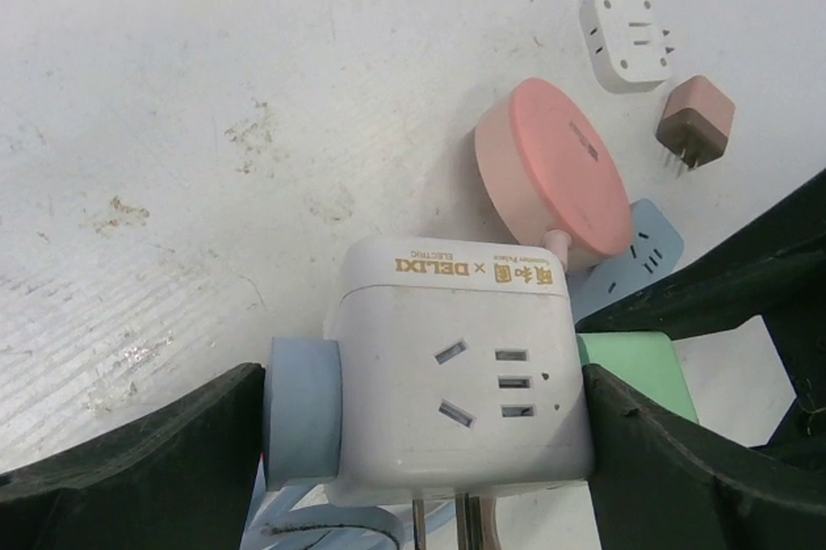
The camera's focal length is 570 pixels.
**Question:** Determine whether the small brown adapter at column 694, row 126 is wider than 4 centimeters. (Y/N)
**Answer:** Y

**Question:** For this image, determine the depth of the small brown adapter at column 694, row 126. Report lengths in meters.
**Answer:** The small brown adapter at column 694, row 126 lies at roughly 0.366 meters from the camera.

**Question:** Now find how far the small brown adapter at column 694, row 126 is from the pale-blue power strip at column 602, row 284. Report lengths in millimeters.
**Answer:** As the crow flies, the pale-blue power strip at column 602, row 284 to the small brown adapter at column 694, row 126 is 138 millimeters.

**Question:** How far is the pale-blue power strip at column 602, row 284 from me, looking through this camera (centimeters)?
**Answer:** The estimated depth of the pale-blue power strip at column 602, row 284 from the camera is 31.5 centimeters.

